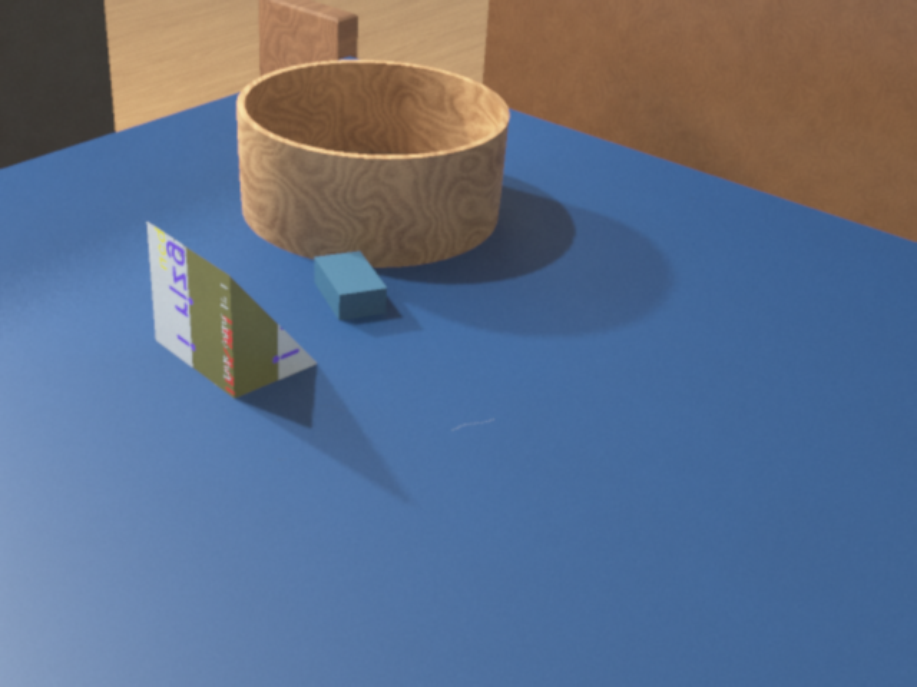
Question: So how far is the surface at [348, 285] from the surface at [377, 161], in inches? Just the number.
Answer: 2.4

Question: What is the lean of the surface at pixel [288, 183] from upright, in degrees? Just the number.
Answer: 1

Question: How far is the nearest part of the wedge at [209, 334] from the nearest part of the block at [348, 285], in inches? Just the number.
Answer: 1.2

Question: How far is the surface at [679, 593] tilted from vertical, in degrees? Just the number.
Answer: 90

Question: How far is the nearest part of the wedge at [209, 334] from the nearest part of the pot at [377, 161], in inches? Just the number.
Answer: 2.3

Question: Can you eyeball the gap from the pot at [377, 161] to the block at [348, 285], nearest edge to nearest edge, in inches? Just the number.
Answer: 0.3

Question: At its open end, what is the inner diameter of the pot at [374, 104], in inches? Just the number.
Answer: 5.2

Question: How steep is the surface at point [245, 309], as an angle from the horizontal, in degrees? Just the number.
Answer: 90

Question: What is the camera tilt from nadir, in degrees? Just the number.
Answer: 58

